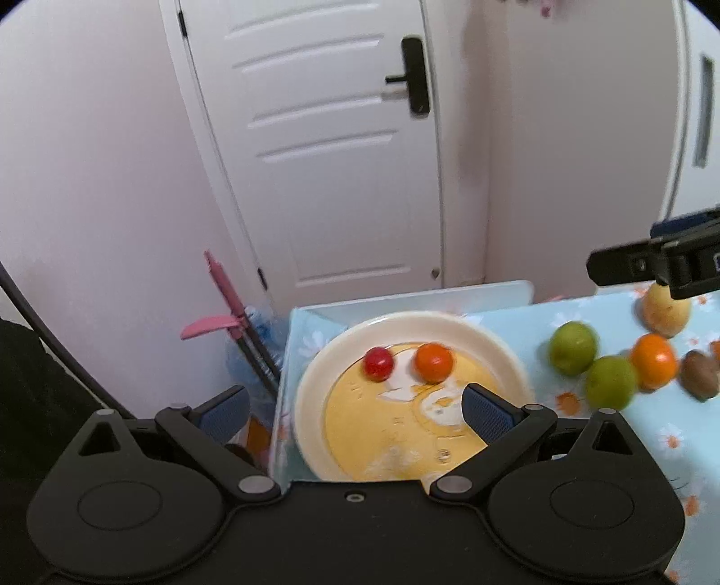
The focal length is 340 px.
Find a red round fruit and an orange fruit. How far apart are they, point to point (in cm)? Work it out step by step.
Red round fruit: pixel (378, 362), depth: about 30.6 cm
Orange fruit: pixel (433, 360), depth: about 29.2 cm
Difference across the image: about 4.8 cm
Depth difference = 30.6 - 29.2 = 1.4 cm
Straight-line distance = sqrt(difference across the image^2 + depth difference^2) = sqrt(4.8^2 + 1.4^2) = 5.0 cm
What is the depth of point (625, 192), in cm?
42.2
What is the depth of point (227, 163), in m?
1.054
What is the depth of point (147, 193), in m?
0.725
